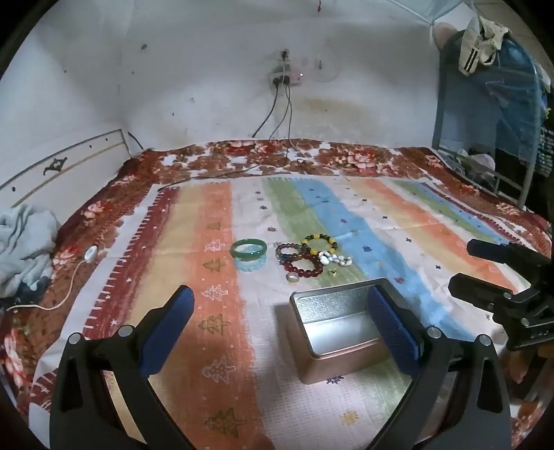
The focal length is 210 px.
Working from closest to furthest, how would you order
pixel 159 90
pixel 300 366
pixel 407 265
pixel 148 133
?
pixel 300 366, pixel 407 265, pixel 159 90, pixel 148 133

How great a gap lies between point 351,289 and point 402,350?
20.6 cm

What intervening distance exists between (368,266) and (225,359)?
12.17 inches

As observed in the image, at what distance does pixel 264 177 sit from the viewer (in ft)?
2.670

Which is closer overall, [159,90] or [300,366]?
[300,366]

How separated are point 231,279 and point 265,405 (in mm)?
217

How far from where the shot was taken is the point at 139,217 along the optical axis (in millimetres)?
514

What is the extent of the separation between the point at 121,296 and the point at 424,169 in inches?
58.69

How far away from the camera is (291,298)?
0.781 feet

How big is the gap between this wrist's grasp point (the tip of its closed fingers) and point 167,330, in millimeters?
75

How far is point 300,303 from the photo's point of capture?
25.3 centimetres

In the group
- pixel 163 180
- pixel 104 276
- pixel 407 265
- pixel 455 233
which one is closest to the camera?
pixel 104 276

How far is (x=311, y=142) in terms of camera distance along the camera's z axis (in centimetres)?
111.1

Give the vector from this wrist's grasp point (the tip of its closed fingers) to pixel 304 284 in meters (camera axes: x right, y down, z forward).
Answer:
(0.040, 0.059, 0.218)

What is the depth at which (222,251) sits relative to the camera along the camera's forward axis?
1.367ft

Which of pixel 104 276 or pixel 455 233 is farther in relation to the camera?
pixel 455 233

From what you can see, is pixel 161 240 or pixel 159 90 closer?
pixel 161 240

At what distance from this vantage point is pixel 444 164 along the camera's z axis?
3.404 ft

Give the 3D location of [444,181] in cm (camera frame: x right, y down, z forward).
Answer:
(96.5, -27.9, 95.8)

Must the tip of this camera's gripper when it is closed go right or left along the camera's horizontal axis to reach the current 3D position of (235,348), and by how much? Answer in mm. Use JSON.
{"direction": "left", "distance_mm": 57}

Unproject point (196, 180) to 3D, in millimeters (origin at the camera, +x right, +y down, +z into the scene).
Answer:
(-332, -192, 775)

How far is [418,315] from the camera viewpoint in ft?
0.891

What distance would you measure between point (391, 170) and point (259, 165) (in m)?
0.724

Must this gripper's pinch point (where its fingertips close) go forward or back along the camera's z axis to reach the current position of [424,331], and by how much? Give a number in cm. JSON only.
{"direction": "back", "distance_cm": 6.8}

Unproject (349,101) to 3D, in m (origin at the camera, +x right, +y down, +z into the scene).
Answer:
(0.417, -0.770, 1.072)

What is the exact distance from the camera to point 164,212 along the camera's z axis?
21.66 inches

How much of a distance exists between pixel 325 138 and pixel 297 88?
353 mm
